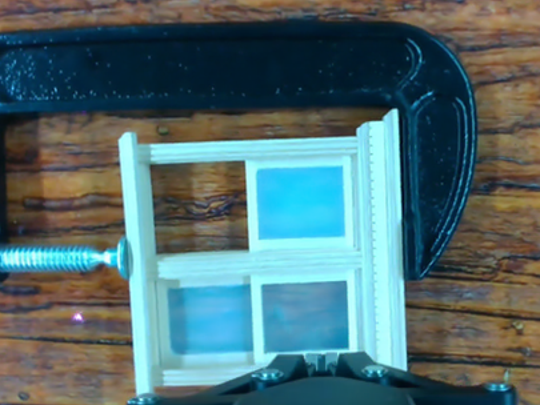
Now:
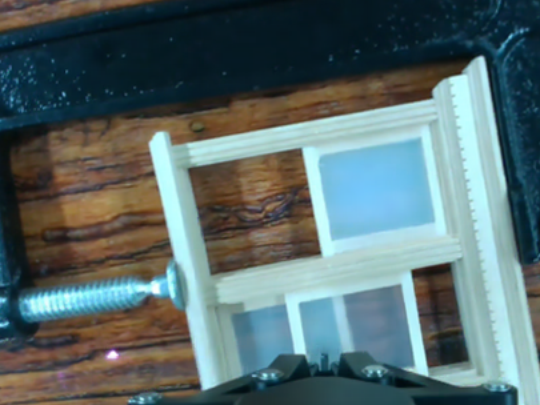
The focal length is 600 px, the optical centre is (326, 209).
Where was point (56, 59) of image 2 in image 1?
[53, 60]
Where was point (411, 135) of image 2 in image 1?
[334, 162]
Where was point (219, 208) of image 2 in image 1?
[171, 200]
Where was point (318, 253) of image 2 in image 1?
[246, 248]
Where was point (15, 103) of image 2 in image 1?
[15, 91]
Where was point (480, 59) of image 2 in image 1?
[395, 110]
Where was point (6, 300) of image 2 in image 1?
out of view
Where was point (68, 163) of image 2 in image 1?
[52, 145]
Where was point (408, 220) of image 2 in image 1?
[323, 231]
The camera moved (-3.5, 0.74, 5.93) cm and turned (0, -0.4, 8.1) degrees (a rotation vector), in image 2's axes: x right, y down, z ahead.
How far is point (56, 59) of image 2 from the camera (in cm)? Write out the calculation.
In image 1: (53, 60)
Lens distortion: small
With the camera's turn undone = (53, 60) rotated by (0, 0.4, -8.1) degrees = (40, 100)
Disparity in y = 100 - 59 = 41 px
Pixels from centre = 100 - 209 = -109 px
Depth = (focal length * move down - pixels from centre * move ahead) / disparity = (600 * 0.74 - (-109) * 5.93) / 41 = (444 - (-646.37)) / 41 = 1090.37 / 41 = 26.6 cm
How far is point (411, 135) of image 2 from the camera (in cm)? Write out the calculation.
In image 1: (334, 162)
Lens distortion: small
With the camera's turn undone = (334, 162) rotated by (0, 0.4, -8.1) degrees = (331, 161)
Disparity in x = 331 - 411 = -80 px
Pixels from centre = 331 - 326 = 5 px
Depth = (focal length * move right - pixels from centre * move ahead) / disparity = (600 * (-3.5) - 5 * 5.93) / (-80) = (-2100 - 29.65) / (-80) = -2129.65 / (-80) = 26.6 cm
